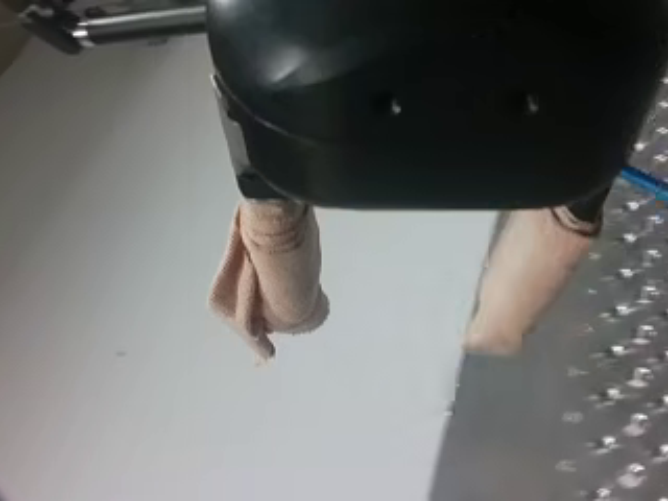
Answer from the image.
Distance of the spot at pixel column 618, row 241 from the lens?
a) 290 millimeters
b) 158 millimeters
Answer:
a
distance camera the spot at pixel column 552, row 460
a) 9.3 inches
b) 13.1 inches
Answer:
a
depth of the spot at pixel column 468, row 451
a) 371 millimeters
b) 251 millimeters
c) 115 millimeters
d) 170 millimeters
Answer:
b
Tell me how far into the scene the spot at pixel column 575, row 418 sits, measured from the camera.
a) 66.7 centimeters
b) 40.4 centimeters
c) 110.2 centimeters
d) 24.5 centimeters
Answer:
d
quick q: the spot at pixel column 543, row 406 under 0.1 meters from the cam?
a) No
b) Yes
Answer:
a
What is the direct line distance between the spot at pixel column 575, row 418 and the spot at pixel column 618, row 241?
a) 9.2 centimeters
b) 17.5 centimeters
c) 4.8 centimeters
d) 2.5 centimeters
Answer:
a
